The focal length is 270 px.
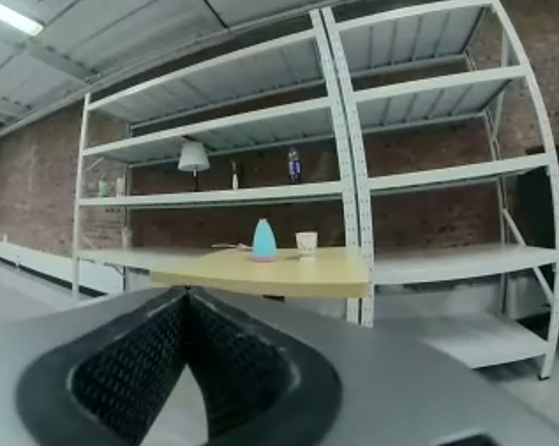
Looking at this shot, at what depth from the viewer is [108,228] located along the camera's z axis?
2373mm

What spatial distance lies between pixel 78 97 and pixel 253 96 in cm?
245.6

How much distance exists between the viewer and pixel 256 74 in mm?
1663

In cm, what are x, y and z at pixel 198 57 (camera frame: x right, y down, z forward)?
(-71.6, -159.9, 216.4)

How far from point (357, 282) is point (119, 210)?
244.3 cm

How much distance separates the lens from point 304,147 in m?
1.962

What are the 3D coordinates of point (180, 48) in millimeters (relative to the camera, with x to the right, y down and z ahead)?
(-863, -1650, 2041)

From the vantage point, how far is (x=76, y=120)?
2.519m

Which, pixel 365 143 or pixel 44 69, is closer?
pixel 365 143

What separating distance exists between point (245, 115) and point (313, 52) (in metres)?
0.621

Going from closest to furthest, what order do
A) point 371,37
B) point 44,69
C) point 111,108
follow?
point 371,37
point 111,108
point 44,69

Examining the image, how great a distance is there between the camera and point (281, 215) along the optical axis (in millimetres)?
2012

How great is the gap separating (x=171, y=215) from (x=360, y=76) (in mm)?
1906

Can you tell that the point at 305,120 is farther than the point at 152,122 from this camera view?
No

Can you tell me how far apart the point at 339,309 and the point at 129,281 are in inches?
72.75

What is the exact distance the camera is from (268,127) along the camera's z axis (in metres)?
1.637

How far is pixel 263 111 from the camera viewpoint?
1344mm

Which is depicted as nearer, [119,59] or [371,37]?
[371,37]

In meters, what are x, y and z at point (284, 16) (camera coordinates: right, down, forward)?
(0.150, -1.646, 1.811)

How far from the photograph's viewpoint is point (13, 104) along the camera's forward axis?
260.9 centimetres

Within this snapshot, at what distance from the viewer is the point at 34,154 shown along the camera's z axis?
9.051 ft

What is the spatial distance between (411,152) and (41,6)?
3354mm

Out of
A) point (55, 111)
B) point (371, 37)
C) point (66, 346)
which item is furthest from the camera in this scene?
point (55, 111)
